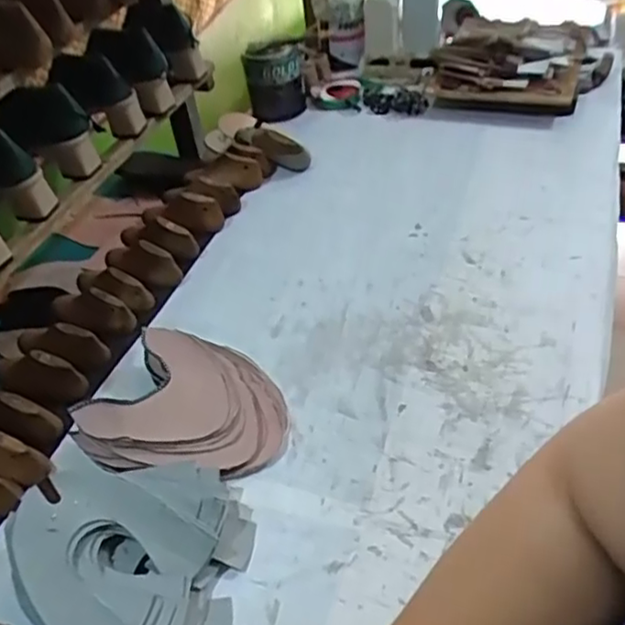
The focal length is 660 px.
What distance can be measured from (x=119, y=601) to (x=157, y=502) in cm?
9.3

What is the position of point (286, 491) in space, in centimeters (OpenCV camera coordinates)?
(-2.7, 18.6, 68.1)

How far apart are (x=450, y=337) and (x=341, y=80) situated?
0.71 meters

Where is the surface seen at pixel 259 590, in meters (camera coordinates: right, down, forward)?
(-0.049, 0.260, 0.613)

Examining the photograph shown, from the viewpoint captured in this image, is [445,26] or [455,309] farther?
[445,26]

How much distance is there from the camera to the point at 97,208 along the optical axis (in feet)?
4.53

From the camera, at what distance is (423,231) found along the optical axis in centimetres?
95.7

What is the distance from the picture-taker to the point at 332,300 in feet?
2.90

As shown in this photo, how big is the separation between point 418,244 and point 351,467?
15.01 inches

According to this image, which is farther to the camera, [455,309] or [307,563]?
[455,309]

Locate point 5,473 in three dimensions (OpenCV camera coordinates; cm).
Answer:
(-33.0, 17.3, 70.6)

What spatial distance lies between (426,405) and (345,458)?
11.6 centimetres

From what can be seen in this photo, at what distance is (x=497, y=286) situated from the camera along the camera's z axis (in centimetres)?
87.9

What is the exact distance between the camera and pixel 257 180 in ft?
3.70

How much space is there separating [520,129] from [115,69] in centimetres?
68.4

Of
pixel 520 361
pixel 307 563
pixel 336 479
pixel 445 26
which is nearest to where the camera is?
pixel 307 563

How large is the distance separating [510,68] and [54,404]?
927mm

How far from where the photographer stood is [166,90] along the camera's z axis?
1104 mm

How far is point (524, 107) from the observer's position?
3.763ft

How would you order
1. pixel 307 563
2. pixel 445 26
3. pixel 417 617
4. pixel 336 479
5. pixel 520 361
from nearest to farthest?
pixel 417 617, pixel 307 563, pixel 336 479, pixel 520 361, pixel 445 26

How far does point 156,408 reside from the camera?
2.337 ft

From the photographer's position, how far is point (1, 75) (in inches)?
31.74

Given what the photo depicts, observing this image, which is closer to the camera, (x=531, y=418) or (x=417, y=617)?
(x=417, y=617)
